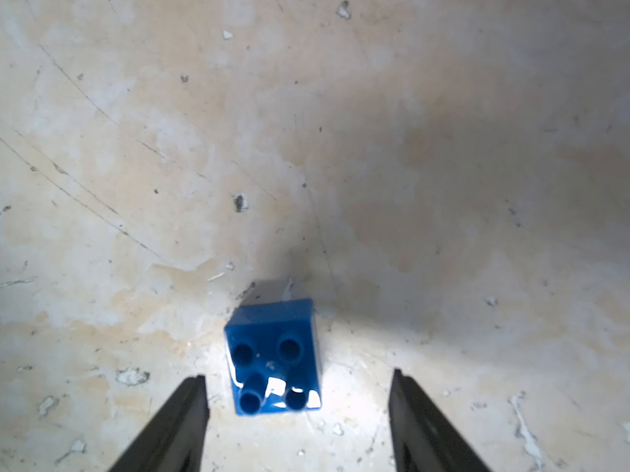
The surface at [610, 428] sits 14 cm from the camera.
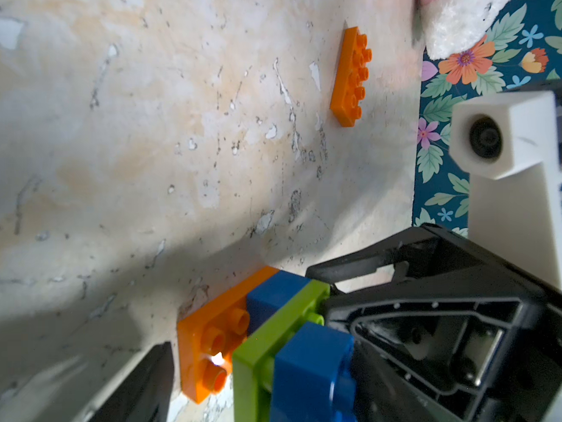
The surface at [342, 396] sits 8 cm from the camera.
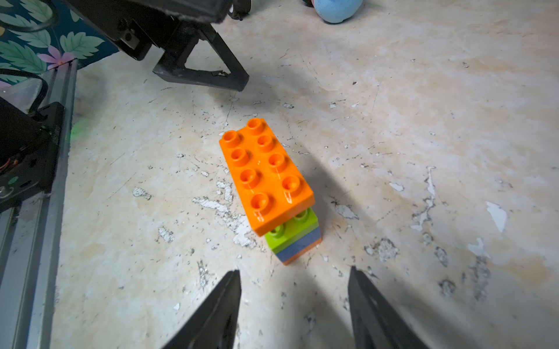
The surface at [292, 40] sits 32 cm from the camera.
